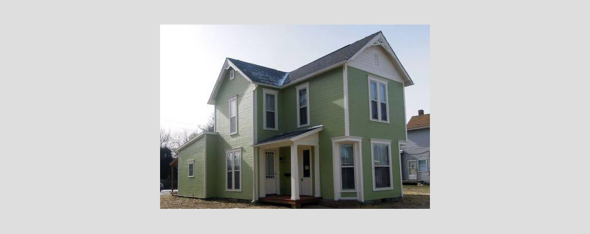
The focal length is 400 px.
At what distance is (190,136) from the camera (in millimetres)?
52000

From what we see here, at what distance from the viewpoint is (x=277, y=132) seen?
17.2 m

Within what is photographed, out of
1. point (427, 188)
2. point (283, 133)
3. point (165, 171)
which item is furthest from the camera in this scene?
point (165, 171)

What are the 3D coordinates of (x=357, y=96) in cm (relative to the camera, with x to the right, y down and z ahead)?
(229, -74, 1480)

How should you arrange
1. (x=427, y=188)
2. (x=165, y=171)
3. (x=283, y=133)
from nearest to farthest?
(x=283, y=133)
(x=427, y=188)
(x=165, y=171)

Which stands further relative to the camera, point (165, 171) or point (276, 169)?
point (165, 171)

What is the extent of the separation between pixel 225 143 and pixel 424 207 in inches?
369

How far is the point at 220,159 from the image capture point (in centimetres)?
1927

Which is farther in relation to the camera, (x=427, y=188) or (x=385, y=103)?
(x=427, y=188)

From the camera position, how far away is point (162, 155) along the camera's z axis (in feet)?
134

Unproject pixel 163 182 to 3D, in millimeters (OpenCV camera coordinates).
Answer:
(-12708, 6284, 38844)

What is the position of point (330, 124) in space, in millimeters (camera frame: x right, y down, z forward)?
(1327, 291, 14867)

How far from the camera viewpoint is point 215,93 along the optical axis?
2003 centimetres

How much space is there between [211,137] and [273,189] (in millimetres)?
4730

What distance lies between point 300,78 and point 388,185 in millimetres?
5444

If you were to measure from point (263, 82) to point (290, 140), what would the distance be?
12.5ft

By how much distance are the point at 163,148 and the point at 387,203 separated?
1260 inches

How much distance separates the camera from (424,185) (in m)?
29.2

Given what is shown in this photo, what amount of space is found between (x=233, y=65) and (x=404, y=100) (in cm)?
773

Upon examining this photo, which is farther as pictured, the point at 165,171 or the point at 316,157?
the point at 165,171

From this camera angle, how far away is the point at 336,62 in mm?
14828

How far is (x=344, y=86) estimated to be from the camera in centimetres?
1442

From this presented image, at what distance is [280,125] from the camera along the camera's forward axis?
17391mm
